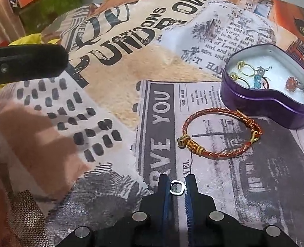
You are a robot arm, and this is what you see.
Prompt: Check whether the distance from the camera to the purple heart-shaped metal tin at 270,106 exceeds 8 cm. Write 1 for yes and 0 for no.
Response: 1

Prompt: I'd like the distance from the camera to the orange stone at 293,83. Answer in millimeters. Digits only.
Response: 143

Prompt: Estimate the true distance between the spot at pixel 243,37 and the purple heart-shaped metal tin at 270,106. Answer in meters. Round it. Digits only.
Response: 0.12

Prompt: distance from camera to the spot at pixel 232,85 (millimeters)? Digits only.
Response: 148

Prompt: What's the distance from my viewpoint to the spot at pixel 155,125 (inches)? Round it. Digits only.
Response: 6

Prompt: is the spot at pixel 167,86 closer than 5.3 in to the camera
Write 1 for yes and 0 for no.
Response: 0

